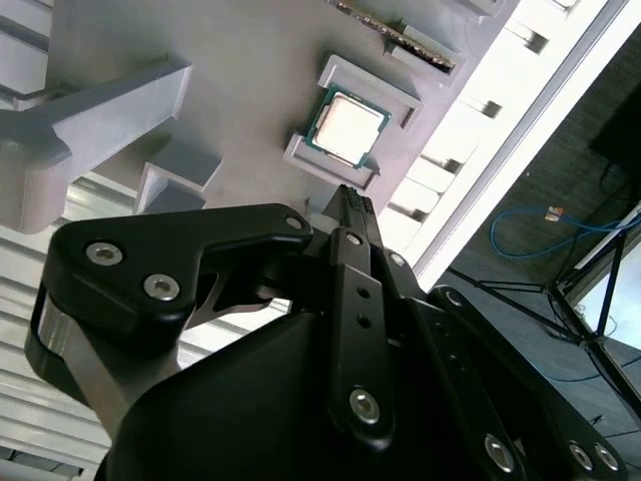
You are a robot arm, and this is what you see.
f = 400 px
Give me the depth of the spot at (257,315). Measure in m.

Around 0.326 meters.

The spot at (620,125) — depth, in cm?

The depth is 105.4 centimeters.

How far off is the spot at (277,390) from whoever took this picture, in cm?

Somewhere near 6.8 centimeters.

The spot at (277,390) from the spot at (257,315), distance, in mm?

~265 millimeters

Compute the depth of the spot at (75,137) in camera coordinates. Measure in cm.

Maybe 13.5 centimeters.

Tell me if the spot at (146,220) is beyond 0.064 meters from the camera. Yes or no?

Yes.

